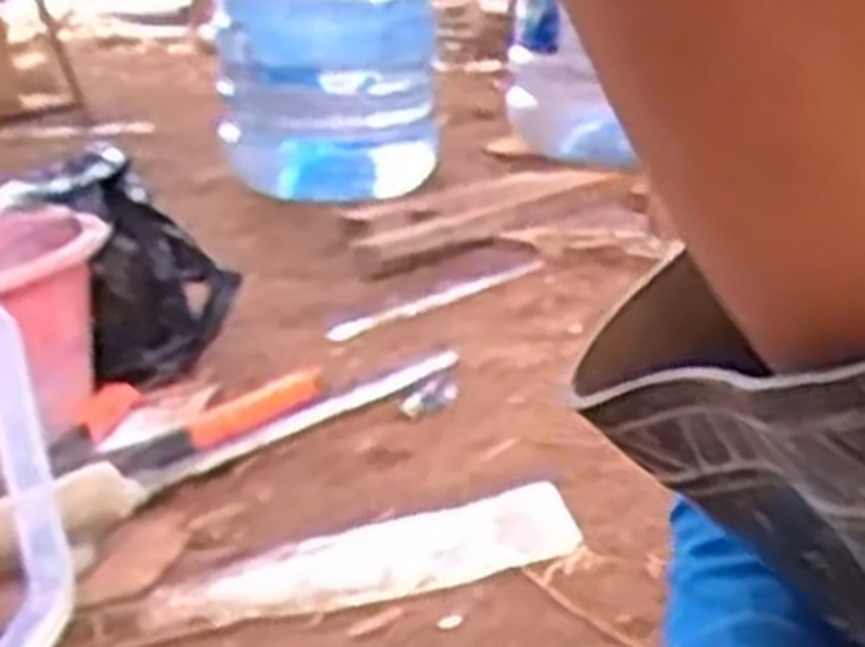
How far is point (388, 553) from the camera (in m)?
0.820
